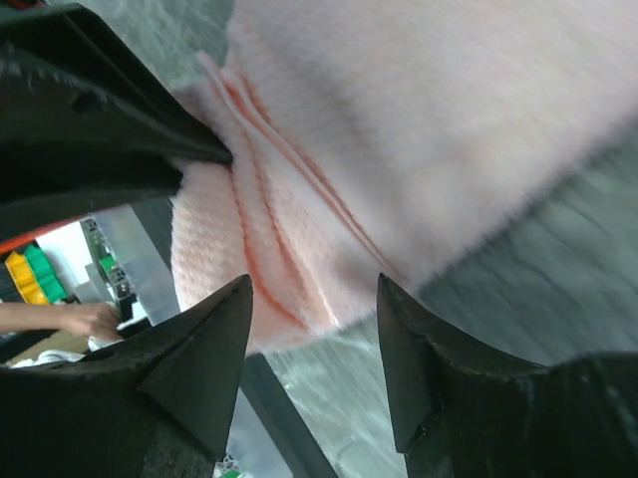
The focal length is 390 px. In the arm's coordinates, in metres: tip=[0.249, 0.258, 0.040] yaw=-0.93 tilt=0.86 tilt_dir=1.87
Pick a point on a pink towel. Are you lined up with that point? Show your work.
Pink towel: at (391, 129)
Going straight down, the gripper lands at: (351, 262)
Error right in the image ≈ 0.010 m
Error up in the image ≈ 0.057 m
Image right, in the arm's axes = (cos(yaw), sin(yaw)) = (cos(-0.93), sin(-0.93)) = (0.598, -0.802)
Image up, in the arm's axes = (-sin(yaw), cos(yaw)) = (0.802, 0.598)
Move = error right × image right + error up × image up = 0.010 × (0.598, -0.802) + 0.057 × (0.802, 0.598) = (0.052, 0.026) m
Target = tip + move = (0.249, 0.258) + (0.052, 0.026) = (0.301, 0.284) m
Distance to move = √(0.052² + 0.026²) = 0.058 m
Lined up (within 0.02 m)? 0.058 ≥ 0.02, so no
